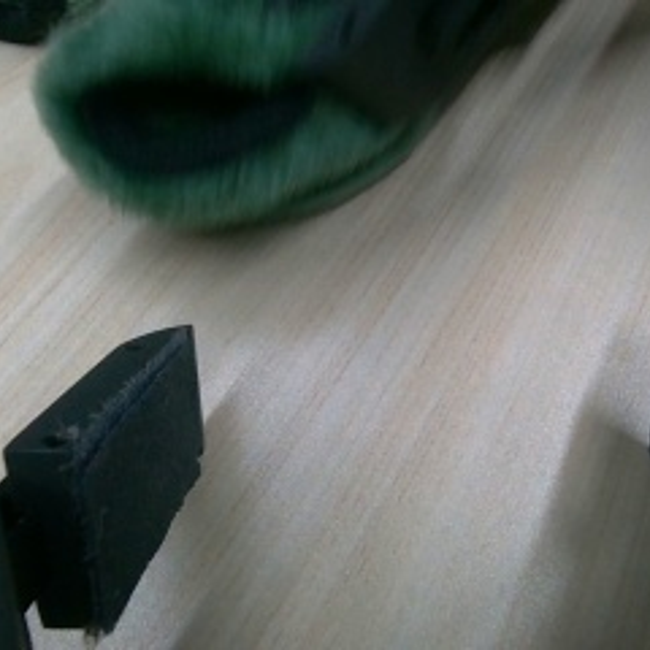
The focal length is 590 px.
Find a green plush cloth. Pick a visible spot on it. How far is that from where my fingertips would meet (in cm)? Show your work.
Where the fingertips would meet: pixel (429, 358), depth ≈ 11.2 cm
Green plush cloth: pixel (190, 63), depth ≈ 9.0 cm
Forward = object depth - fingertip depth = 9.0 - 11.2 = -2.2 cm
Right of the fingertips ≈ -3.9 cm
Down from the fingertips ≈ -4.7 cm
Straight-line distance = √(forward² + right² + down²) = √((-2.2)² + (-3.9)² + (-4.7)²) = 6.5 cm
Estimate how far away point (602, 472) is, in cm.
10.0
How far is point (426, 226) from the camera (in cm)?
12.5
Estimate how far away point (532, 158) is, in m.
0.134
